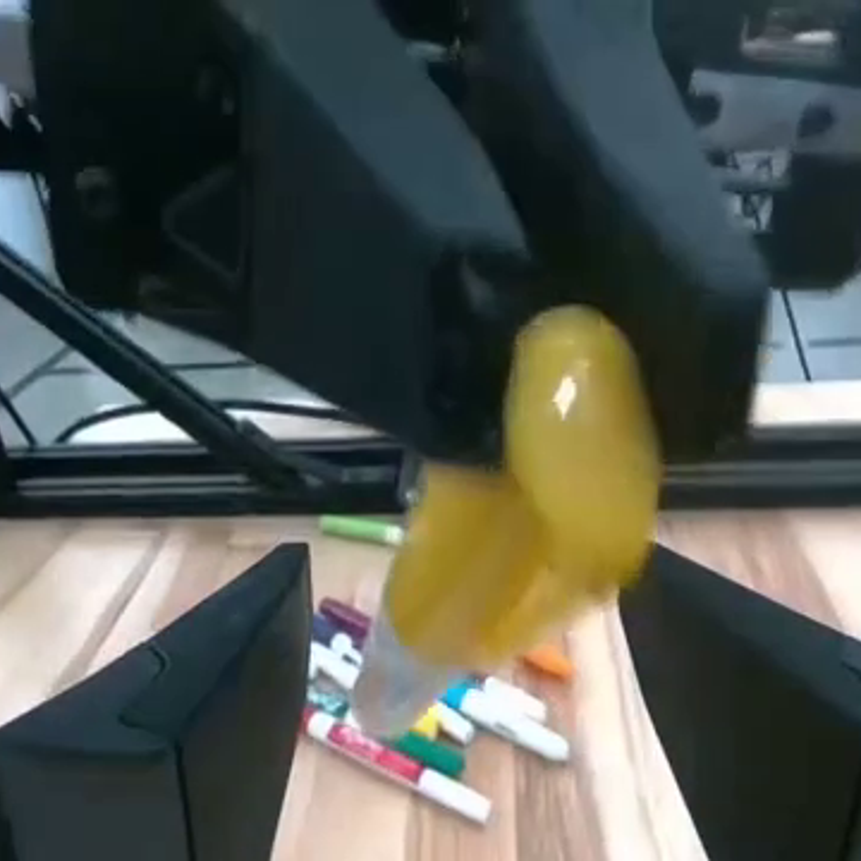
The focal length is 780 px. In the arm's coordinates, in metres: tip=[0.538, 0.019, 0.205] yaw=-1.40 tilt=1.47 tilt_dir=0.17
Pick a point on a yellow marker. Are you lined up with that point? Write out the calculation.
Yellow marker: pixel (565, 467)
Spot straight below the gripper: below the image
Gap right in the image ≈ 0.001 m
Gap up in the image ≈ -0.048 m (as if seen from straight overhead; perspective puts the point's pixel above the landing spot)
Image right, in the arm's axes = (cos(yaw), sin(yaw)) = (cos(-1.40), sin(-1.40)) = (0.170, -0.985)
Image up, in the arm's axes = (-sin(yaw), cos(yaw)) = (0.985, 0.170)
Move = gap right × image right + gap up × image up = 0.001 × (0.170, -0.985) + (-0.048) × (0.985, 0.170) = (-0.047, -0.009) m
Target = tip + move = (0.538, 0.019) + (-0.047, -0.009) = (0.491, 0.010) m
Distance to move = √((-0.047)² + (-0.009)²) = 0.048 m
Lined up (within 0.02 m)? 0.048 ≥ 0.02, so no
